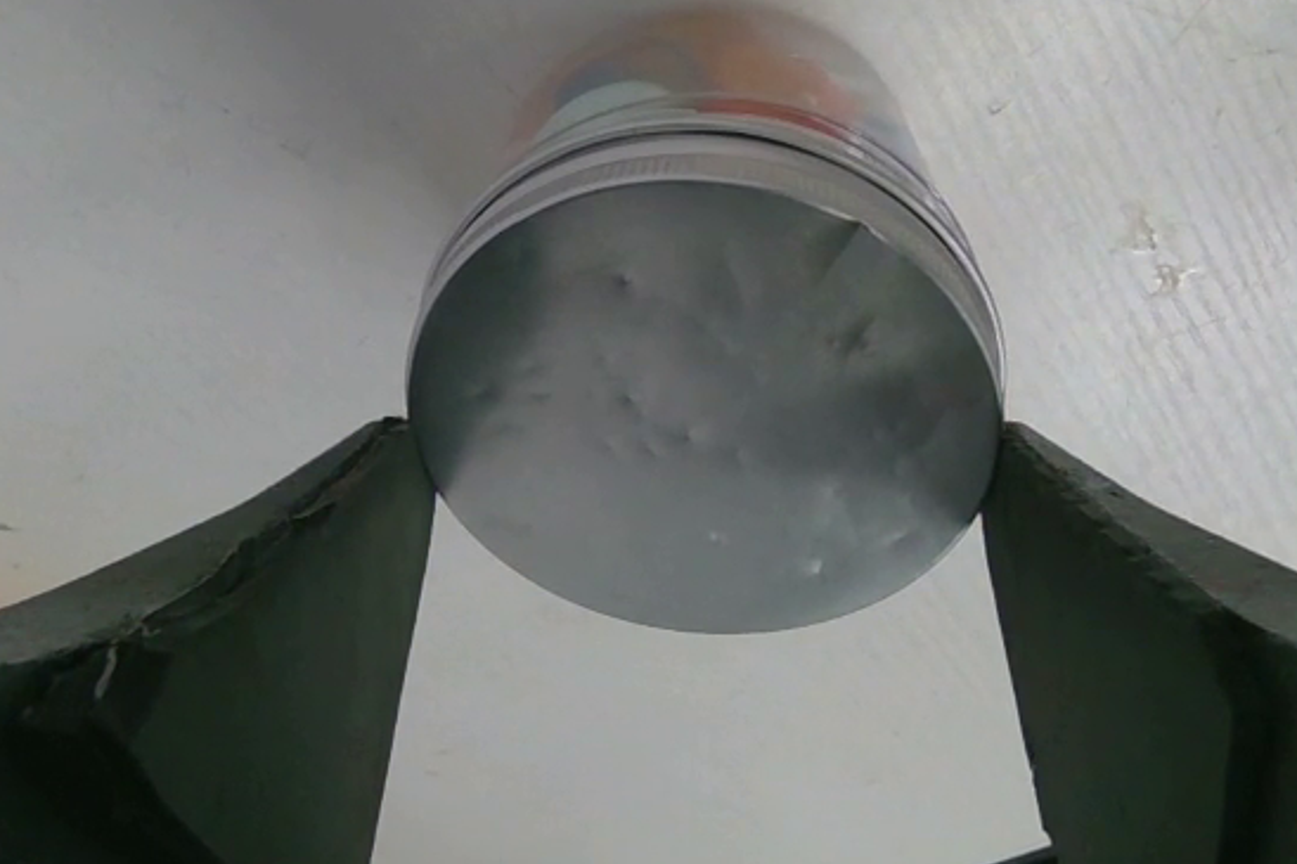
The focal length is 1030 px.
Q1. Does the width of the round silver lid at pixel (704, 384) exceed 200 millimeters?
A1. Nope.

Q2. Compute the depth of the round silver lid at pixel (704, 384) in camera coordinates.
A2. The round silver lid at pixel (704, 384) sits about 13.2 centimeters away.

